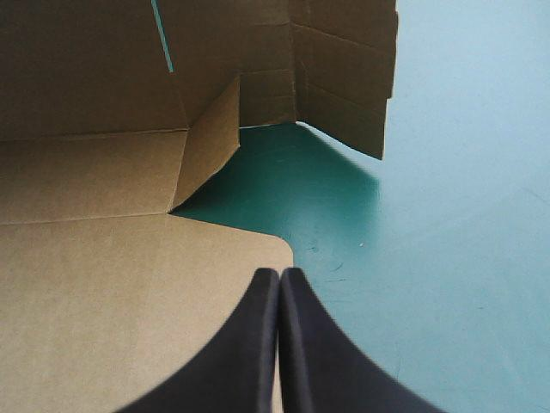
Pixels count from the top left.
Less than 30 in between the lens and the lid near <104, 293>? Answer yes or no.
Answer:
yes
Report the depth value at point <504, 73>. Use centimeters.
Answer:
41.3 cm
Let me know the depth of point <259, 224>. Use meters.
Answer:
0.313 m
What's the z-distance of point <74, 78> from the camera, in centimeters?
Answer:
35.1 cm
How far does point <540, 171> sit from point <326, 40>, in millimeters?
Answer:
192 mm
